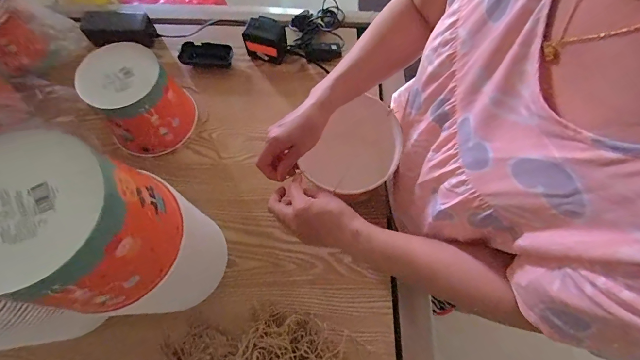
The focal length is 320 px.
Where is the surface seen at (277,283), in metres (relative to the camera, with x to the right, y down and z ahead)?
(-0.069, 0.170, 0.527)

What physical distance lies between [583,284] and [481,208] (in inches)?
3.64

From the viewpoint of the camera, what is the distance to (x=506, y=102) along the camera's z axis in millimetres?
262

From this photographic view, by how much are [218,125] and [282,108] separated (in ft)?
0.429

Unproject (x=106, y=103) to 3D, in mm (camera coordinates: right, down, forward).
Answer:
(-327, -117, 490)

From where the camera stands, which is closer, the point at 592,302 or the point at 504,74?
the point at 592,302

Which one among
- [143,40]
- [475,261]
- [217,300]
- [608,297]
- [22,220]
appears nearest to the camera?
[608,297]

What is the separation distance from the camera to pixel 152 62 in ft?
1.697

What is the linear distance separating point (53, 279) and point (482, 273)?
0.385 m

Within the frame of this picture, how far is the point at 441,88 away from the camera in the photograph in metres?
0.336

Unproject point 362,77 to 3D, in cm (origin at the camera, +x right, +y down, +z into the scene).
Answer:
(5.8, -14.0, 43.5)

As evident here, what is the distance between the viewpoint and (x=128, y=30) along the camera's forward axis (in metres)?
0.673

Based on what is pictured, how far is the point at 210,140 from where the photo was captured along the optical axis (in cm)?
61.8

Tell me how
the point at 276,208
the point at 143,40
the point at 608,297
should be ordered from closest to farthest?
the point at 608,297
the point at 276,208
the point at 143,40

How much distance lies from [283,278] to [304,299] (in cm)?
4.9

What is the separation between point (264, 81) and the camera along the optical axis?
26.62 inches

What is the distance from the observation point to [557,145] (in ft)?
0.733

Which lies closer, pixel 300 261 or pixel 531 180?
pixel 531 180

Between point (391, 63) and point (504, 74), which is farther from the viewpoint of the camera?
point (391, 63)

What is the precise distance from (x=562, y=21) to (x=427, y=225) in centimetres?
24.8

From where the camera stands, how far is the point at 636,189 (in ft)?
0.600

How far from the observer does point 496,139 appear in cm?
27.0

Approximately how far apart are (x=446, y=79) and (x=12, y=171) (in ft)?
1.275
